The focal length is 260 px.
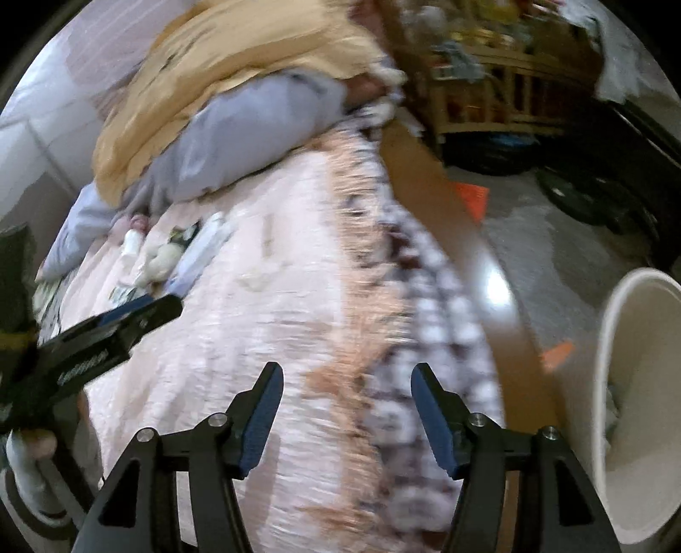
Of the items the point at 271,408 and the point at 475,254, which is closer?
the point at 271,408

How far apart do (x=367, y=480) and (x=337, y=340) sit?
3.63 inches

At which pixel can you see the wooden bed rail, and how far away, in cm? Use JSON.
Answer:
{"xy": [447, 221], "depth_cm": 21.3}

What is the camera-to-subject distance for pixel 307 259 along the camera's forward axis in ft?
0.736

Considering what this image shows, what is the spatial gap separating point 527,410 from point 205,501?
0.551 feet

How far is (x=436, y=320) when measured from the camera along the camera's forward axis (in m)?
0.149

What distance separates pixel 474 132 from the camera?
2.430 ft

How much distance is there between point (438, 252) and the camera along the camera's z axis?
0.571 ft

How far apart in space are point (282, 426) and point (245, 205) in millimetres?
282

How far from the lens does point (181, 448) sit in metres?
0.062

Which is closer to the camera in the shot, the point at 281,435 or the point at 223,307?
the point at 281,435

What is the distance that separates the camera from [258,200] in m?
0.308

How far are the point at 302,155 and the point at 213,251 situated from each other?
0.561 ft

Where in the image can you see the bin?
(639, 404)

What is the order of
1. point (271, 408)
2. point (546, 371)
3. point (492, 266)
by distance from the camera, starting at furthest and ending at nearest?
point (492, 266) > point (546, 371) > point (271, 408)

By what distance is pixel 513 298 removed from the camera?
0.532 ft

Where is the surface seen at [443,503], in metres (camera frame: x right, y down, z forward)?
(0.053, 0.107, 0.101)

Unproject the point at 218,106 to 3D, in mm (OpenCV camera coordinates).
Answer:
(-164, -256, 245)

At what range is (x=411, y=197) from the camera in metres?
0.240
